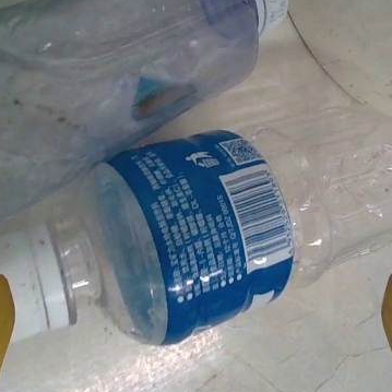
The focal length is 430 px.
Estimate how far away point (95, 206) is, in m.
0.122
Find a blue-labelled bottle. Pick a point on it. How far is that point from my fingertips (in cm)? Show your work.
Where the fingertips would meet: pixel (197, 298), depth ≈ 9.3 cm
Blue-labelled bottle: pixel (210, 243), depth ≈ 11.8 cm
Forward = object depth - fingertip depth = 11.8 - 9.3 = 2.5 cm
Right of the fingertips ≈ 0.4 cm
Down from the fingertips ≈ -0.5 cm
Distance = √(forward² + right² + down²) = √(2.5² + 0.4² + (-0.5)²) = 2.6 cm
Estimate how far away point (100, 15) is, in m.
0.120
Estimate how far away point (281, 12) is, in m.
0.161
